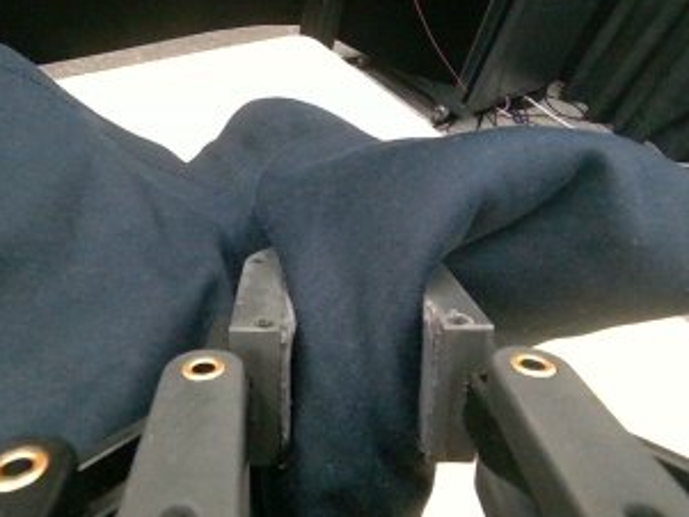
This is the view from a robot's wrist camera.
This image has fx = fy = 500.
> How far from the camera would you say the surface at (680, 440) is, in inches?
approximately 12.9 inches
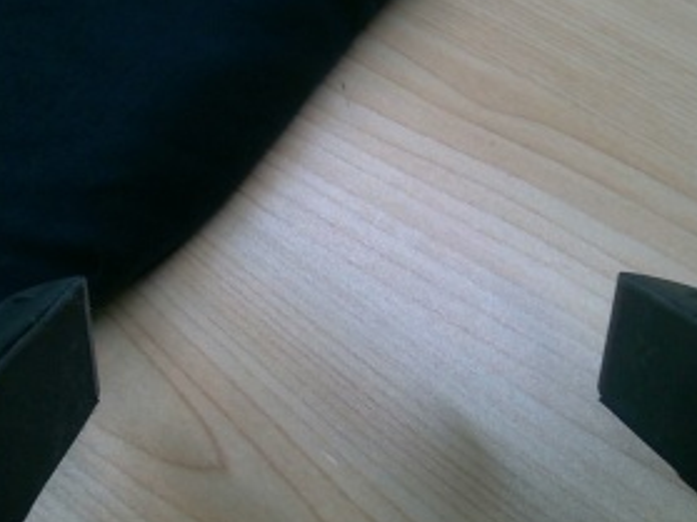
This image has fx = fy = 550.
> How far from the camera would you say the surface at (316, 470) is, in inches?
approximately 4.4 inches
